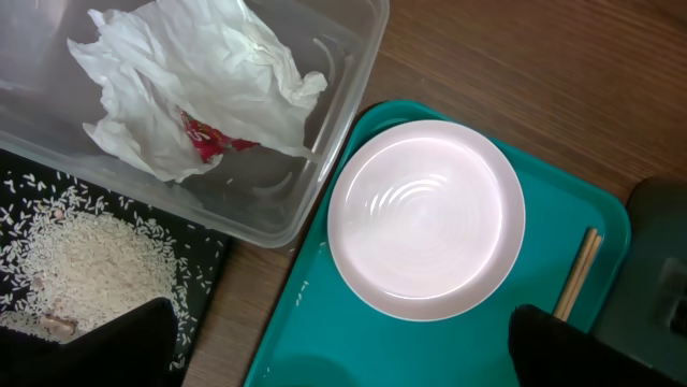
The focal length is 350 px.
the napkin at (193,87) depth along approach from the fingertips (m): 0.186
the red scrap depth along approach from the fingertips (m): 0.181
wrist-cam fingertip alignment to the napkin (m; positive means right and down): (-0.109, -0.032)
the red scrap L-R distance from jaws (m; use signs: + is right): -0.101
